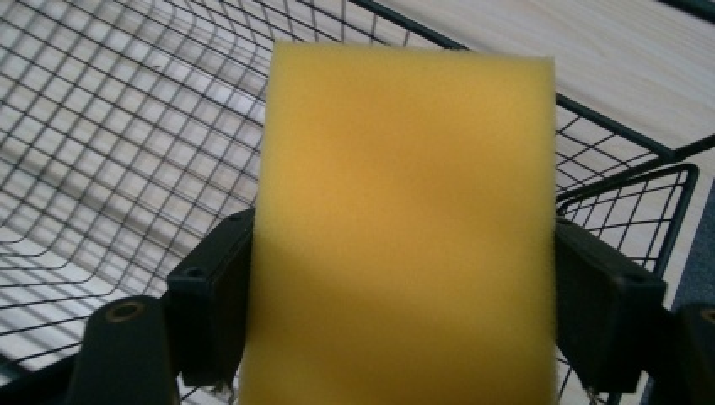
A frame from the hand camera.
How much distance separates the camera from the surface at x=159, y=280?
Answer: 18.1 cm.
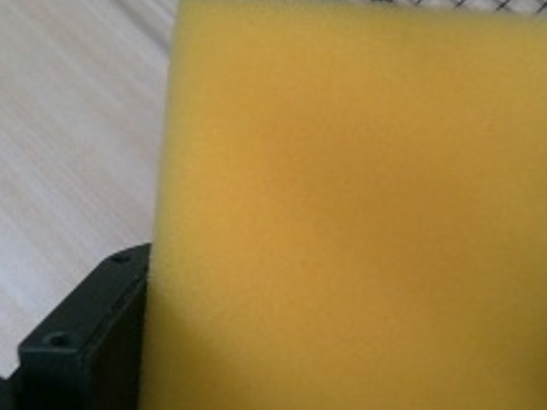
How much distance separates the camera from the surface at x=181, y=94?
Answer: 8.5 cm.
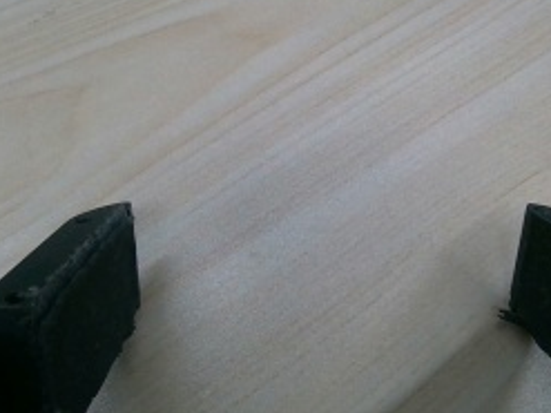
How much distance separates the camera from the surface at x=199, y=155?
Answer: 12.9 cm.
